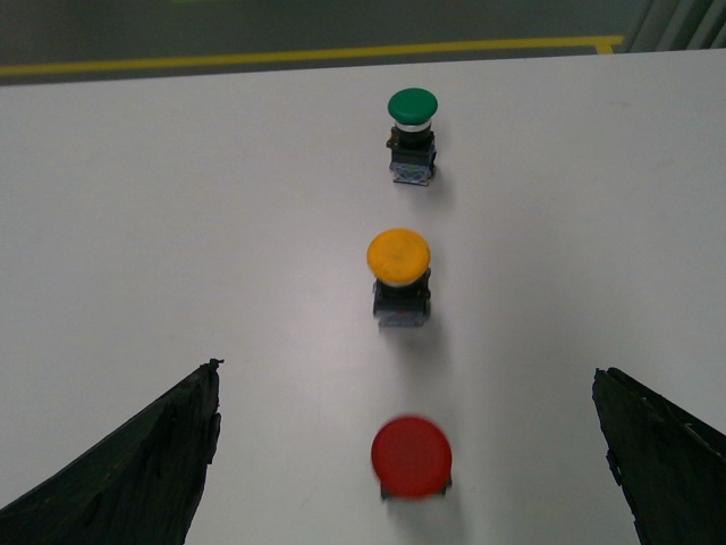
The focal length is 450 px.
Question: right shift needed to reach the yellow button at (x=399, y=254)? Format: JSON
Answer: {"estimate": true}

